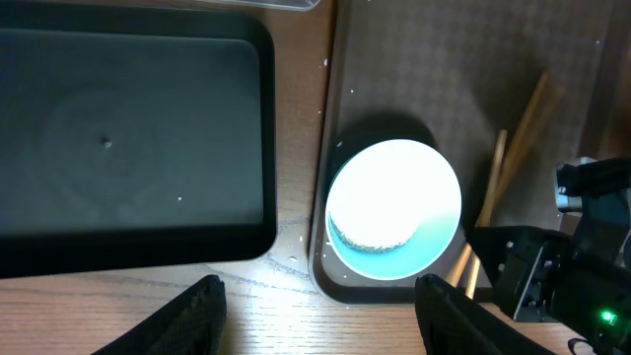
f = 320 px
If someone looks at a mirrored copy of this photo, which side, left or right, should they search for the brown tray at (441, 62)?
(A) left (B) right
A
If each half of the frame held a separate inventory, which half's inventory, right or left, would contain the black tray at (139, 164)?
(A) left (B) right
A
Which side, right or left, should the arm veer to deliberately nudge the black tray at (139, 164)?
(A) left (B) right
A
